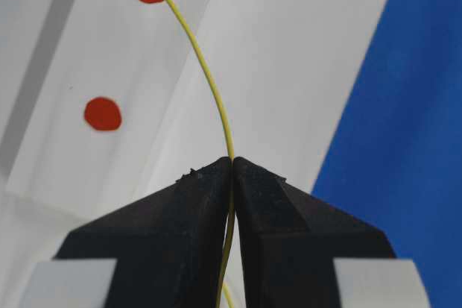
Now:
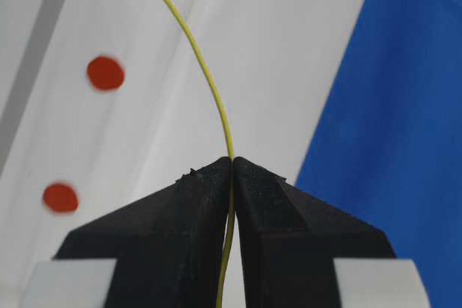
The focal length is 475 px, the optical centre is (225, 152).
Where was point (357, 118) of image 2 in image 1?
[405, 50]
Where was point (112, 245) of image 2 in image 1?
on the gripper
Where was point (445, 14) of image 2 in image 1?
out of view
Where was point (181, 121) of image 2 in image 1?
[225, 44]
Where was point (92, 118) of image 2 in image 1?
[136, 32]
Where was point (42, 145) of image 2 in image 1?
[84, 58]
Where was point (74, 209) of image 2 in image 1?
[116, 128]
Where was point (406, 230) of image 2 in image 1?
[453, 171]
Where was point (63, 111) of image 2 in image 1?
[107, 23]
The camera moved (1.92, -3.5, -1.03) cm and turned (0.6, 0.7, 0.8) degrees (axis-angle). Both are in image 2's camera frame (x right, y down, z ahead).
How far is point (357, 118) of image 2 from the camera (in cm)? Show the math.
In image 1: (405, 50)
Lens distortion: small
With the camera's turn undone = (405, 50) rotated by (-0.6, -0.7, -0.8) degrees = (397, 53)
Disparity in y = 53 − 118 = -65 px
Pixels from centre = 53 − 152 = -99 px
Depth = (focal length × move down − pixels from centre × move ahead) ÷ disparity = (475 × (-3.5) − (-99) × (-1.03)) ÷ (-65) = (-1662.5 − 101.97) ÷ (-65) = -1764.47 ÷ (-65) = 27.1 cm
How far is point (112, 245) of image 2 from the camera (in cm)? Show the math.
In image 1: it moves with the camera, so can't triangulate
Depth by eye ≈ 7.4 cm
